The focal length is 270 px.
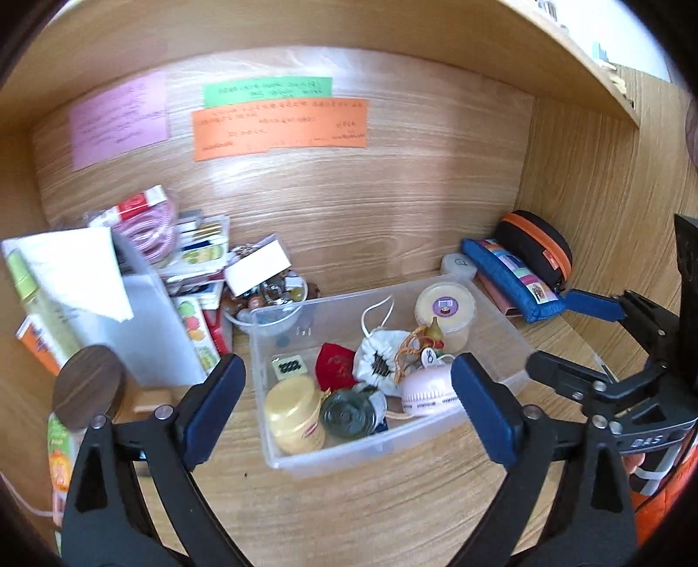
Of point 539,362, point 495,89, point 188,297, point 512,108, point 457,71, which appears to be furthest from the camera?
point 512,108

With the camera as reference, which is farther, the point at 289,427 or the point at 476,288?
the point at 476,288

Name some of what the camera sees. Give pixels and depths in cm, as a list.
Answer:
- cream jar (445, 305): 27.9 cm
- dark green bottle (349, 418): 16.9 cm
- red pouch (333, 364): 27.1 cm
- yellow sunscreen bottle (294, 421): 15.4 cm
- trinket bowl (272, 297): 29.6 cm
- small gourd charm (433, 332): 25.1 cm

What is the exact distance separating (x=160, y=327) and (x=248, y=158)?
0.681 feet

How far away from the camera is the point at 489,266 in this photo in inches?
15.21

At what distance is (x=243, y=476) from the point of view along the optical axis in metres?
0.185

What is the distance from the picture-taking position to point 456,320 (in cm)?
26.2

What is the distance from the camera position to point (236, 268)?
0.271m

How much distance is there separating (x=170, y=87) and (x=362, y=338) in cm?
38.0

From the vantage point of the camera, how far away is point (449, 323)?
263mm

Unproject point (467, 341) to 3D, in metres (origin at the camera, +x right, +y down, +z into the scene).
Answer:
(0.155, 0.077, 0.321)

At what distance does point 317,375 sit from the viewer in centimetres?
26.7

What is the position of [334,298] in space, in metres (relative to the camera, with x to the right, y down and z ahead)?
(-0.015, 0.016, 0.283)

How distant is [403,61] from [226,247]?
1.003ft

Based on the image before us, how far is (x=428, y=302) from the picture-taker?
0.948 ft

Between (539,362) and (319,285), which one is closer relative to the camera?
(539,362)

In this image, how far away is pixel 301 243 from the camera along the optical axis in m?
0.356

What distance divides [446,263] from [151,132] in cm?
47.1
